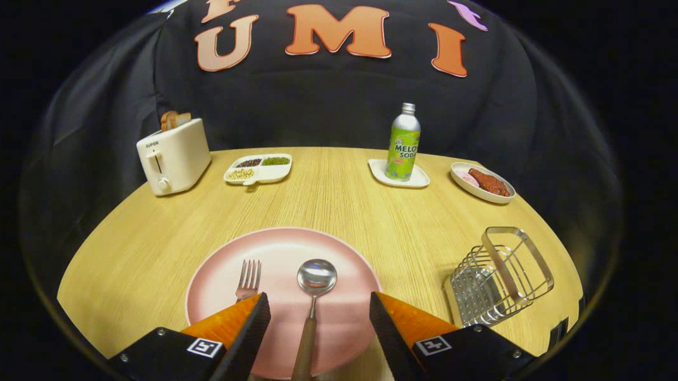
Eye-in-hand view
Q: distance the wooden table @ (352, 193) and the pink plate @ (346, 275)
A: 0.224 metres.
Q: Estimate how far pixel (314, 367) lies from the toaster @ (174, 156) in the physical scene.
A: 0.474 metres.
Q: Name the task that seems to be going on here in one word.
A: Tableware-sorting
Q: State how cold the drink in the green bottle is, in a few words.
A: Can't tell from the photo.
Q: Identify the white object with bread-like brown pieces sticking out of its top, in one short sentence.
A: It is a toaster.
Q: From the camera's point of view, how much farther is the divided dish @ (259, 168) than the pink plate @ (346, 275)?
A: 0.252 metres.
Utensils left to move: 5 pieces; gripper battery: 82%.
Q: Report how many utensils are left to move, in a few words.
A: 5 pieces
